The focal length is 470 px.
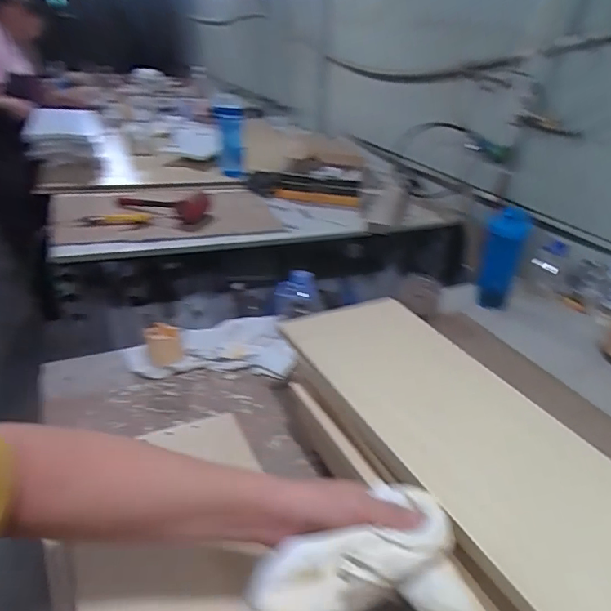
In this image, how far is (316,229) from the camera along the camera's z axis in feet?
5.424

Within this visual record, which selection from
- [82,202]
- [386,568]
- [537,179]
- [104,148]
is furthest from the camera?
[104,148]

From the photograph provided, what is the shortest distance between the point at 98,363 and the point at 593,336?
0.982 meters

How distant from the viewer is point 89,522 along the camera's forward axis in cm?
34.8

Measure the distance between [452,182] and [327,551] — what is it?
181.3 centimetres

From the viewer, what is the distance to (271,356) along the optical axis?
85.1cm

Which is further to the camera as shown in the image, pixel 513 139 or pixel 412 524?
pixel 513 139

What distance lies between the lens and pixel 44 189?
187.1 centimetres

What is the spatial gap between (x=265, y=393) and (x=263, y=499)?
1.389ft

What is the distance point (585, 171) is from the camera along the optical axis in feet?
4.539

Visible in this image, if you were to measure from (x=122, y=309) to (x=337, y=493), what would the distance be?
5.349ft

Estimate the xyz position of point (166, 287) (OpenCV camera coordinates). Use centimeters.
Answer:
(-52.4, -6.8, 186.2)

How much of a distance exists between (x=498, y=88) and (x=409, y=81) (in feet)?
2.016

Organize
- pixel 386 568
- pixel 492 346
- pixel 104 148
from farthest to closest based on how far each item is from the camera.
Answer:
1. pixel 104 148
2. pixel 492 346
3. pixel 386 568

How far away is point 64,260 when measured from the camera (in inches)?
53.16

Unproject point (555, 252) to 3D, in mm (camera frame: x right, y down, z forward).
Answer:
(655, -139, 1191)

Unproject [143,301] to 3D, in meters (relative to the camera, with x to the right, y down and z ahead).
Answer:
(-0.605, -0.015, 1.849)

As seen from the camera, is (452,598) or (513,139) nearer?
(452,598)

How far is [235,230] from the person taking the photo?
4.979ft

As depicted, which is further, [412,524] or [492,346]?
[492,346]

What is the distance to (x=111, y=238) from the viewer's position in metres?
1.485

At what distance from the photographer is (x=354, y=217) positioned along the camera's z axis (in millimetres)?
1745

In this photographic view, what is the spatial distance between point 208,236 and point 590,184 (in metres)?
1.189
